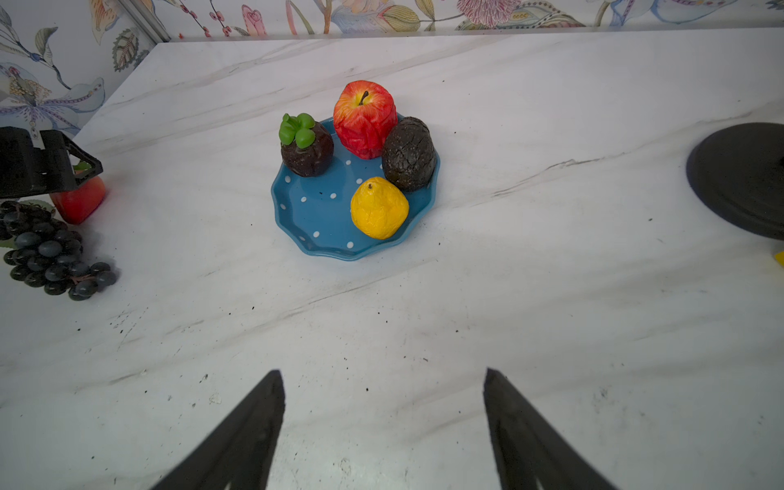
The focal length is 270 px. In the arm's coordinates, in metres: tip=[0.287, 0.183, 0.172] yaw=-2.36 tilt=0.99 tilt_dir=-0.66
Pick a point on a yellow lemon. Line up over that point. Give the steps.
Yellow lemon: pixel (379, 203)
Where the gripper would land: (420, 397)
Error right in the picture ≈ -0.023 m
Error up in the picture ≈ 0.144 m
Picture right, in the arm's axes = (cos(yaw), sin(yaw)) = (cos(-2.36), sin(-2.36)) = (-0.710, -0.704)
Picture up, in the arm's axes = (-sin(yaw), cos(yaw)) = (0.704, -0.710)
Move = error right × picture right + error up × picture up = -0.023 × (-0.710, -0.704) + 0.144 × (0.704, -0.710) = (0.118, -0.086) m
New position = tip + move = (0.287, 0.183) + (0.118, -0.086) = (0.405, 0.097) m
Length of the move = √(0.118² + (-0.086)²) = 0.146 m
Lined up before the move (within 0.02 m)? 0.146 ≥ 0.02, so no
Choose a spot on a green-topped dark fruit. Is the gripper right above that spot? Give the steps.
Green-topped dark fruit: pixel (306, 138)
Where the gripper would land: (420, 397)
Error right in the picture ≈ -0.104 m
Error up in the picture ≈ 0.226 m
Picture right, in the arm's axes = (cos(yaw), sin(yaw)) = (cos(-2.36), sin(-2.36)) = (-0.710, -0.704)
Picture up, in the arm's axes = (-sin(yaw), cos(yaw)) = (0.704, -0.710)
Move = error right × picture right + error up × picture up = -0.104 × (-0.710, -0.704) + 0.226 × (0.704, -0.710) = (0.233, -0.087) m
New position = tip + move = (0.287, 0.183) + (0.233, -0.087) = (0.520, 0.096) m
Length of the move = √(0.233² + (-0.087)²) = 0.249 m
Lined up (within 0.02 m)? 0.249 ≥ 0.02, so no
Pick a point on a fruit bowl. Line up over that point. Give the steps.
Fruit bowl: pixel (311, 201)
Where the gripper would land: (420, 397)
Error right in the picture ≈ -0.118 m
Error up in the picture ≈ 0.192 m
Picture right, in the arm's axes = (cos(yaw), sin(yaw)) = (cos(-2.36), sin(-2.36)) = (-0.710, -0.704)
Picture up, in the arm's axes = (-sin(yaw), cos(yaw)) = (0.704, -0.710)
Move = error right × picture right + error up × picture up = -0.118 × (-0.710, -0.704) + 0.192 × (0.704, -0.710) = (0.219, -0.053) m
New position = tip + move = (0.287, 0.183) + (0.219, -0.053) = (0.506, 0.130) m
Length of the move = √(0.219² + (-0.053)²) = 0.225 m
Lined up before the move (within 0.02 m)? 0.225 ≥ 0.02, so no
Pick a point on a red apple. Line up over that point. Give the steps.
Red apple: pixel (366, 113)
Where the gripper would land: (420, 397)
Error right in the picture ≈ -0.036 m
Error up in the picture ≈ 0.239 m
Picture right, in the arm's axes = (cos(yaw), sin(yaw)) = (cos(-2.36), sin(-2.36)) = (-0.710, -0.704)
Picture up, in the arm's axes = (-sin(yaw), cos(yaw)) = (0.704, -0.710)
Move = error right × picture right + error up × picture up = -0.036 × (-0.710, -0.704) + 0.239 × (0.704, -0.710) = (0.194, -0.144) m
New position = tip + move = (0.287, 0.183) + (0.194, -0.144) = (0.481, 0.039) m
Length of the move = √(0.194² + (-0.144)²) = 0.242 m
Lined up before the move (within 0.02 m)? 0.242 ≥ 0.02, so no
